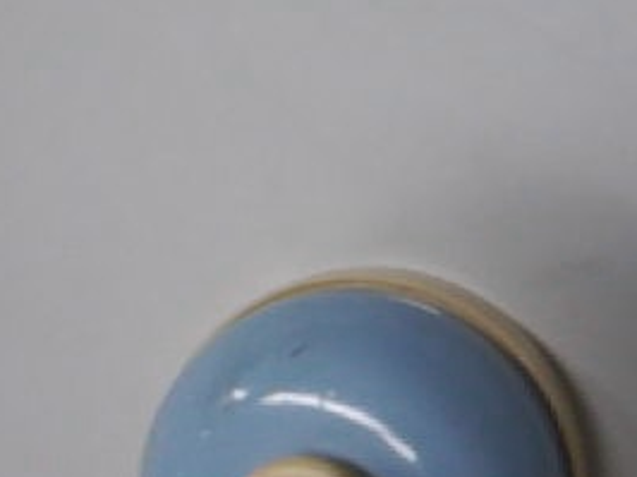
Between point (377, 473) and point (252, 298), the more distant from the lens is point (252, 298).
A string stretched from point (623, 121) to point (528, 327) would measure three centimetres.
Point (252, 298) lies at a distance from point (525, 343) of about four centimetres.
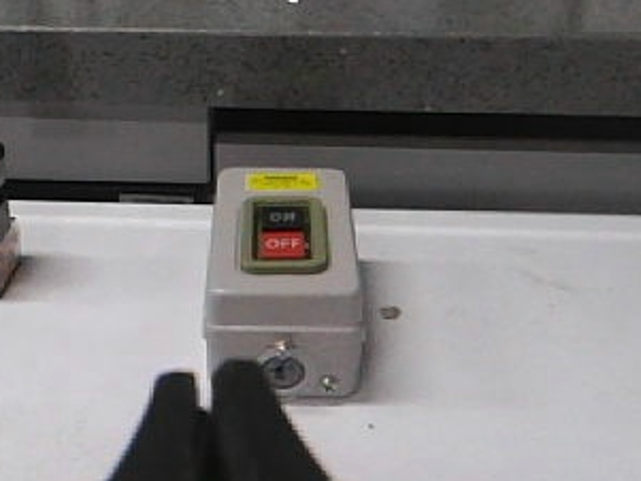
A string stretched from point (303, 343) to point (52, 282) would measure fourteen centimetres.
Point (305, 109) lies at a distance from point (309, 175) of about seven centimetres.
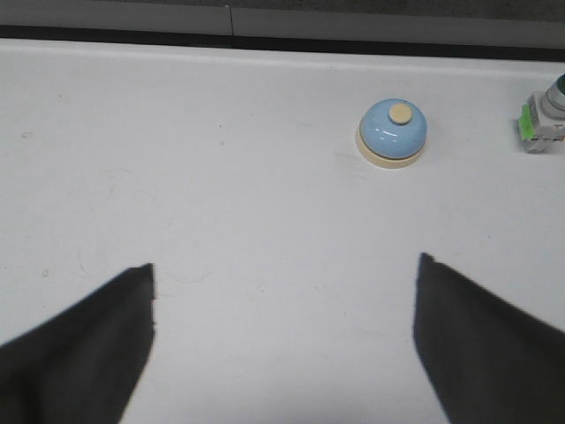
A string stretched from point (286, 384) to point (452, 156) would measure twenty-five centimetres.
Point (169, 208) lies at a distance from point (210, 80) of about fourteen centimetres.
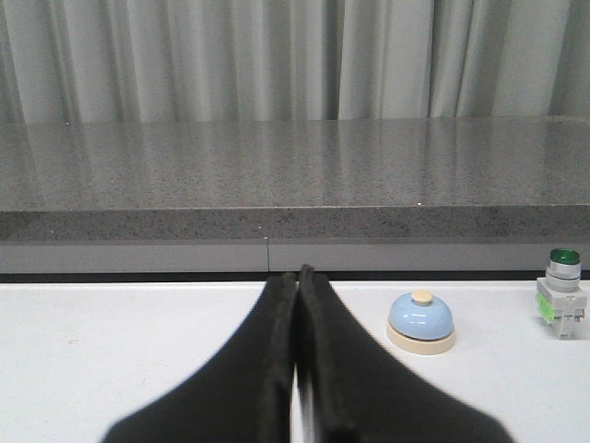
A string stretched from point (182, 190) to point (481, 334) would measure thirty-nine centimetres.
Point (403, 263) lies at a distance from point (405, 112) of about sixty-four centimetres.
